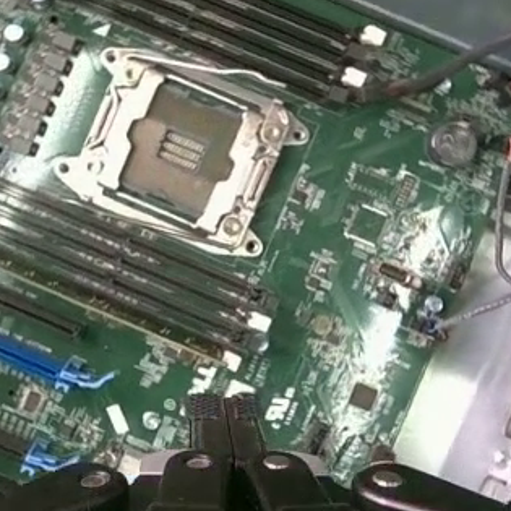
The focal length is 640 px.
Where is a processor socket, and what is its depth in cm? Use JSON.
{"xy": [179, 156], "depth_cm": 29.7}
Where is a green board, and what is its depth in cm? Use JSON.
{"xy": [359, 200], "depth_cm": 29.7}
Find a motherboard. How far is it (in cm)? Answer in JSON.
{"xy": [135, 192], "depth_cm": 29.7}
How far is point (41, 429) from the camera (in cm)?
30.1
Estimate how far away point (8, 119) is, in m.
0.30
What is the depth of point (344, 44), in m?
0.29
